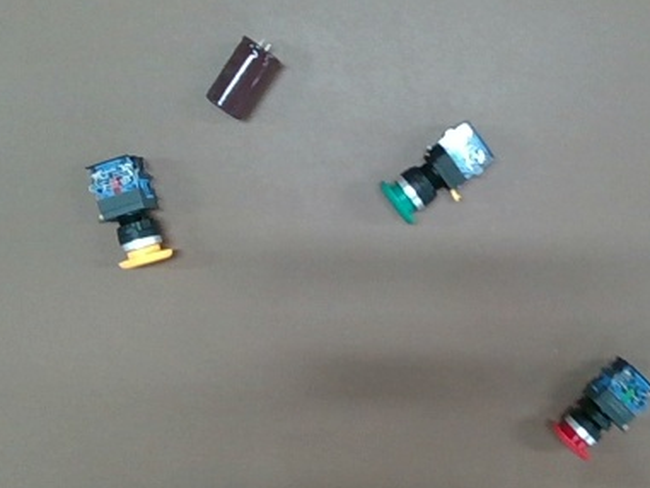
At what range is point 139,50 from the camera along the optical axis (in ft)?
1.654

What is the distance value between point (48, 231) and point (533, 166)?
37.3 cm

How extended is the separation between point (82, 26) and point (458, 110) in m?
0.280

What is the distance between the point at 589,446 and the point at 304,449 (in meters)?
0.225

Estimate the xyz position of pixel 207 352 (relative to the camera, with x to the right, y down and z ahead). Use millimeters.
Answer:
(-92, 87, 530)

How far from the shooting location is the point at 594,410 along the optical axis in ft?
1.580

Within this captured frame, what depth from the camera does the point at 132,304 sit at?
1.745 ft

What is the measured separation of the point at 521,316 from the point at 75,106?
371 millimetres

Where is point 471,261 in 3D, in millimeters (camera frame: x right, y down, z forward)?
(112, 14, 497)

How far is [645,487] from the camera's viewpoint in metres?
0.505

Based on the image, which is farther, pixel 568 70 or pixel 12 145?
pixel 12 145

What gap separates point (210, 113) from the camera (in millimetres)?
504

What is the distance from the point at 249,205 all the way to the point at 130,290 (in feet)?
0.385

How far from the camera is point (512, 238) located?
0.491m

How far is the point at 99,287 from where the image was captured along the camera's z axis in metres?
0.533

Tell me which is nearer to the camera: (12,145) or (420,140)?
(420,140)

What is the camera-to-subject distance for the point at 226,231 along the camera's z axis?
0.515m

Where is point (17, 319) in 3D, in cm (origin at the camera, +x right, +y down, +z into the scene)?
(-24.2, 6.1, 54.4)

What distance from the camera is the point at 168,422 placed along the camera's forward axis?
0.542m

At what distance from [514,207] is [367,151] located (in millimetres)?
117
